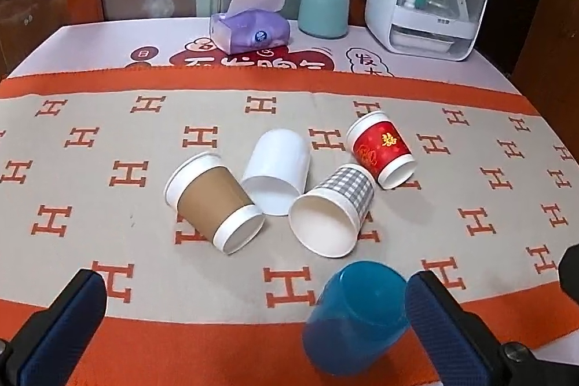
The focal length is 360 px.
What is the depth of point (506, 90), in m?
0.65
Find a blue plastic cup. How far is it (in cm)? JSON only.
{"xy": [357, 320], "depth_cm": 20.4}
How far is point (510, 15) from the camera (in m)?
1.86
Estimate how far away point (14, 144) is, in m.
0.45
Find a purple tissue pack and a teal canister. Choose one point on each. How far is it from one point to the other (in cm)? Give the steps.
Purple tissue pack: at (254, 29), depth ≈ 63.8 cm
Teal canister: at (322, 13), depth ≈ 69.2 cm
Difference across the image ≈ 15.9 cm
Depth difference = 69.2 - 63.8 = 5.4 cm
Total distance = sqrt(difference across the image^2 + depth difference^2) = sqrt(15.9^2 + 5.4^2) = 16.8 cm
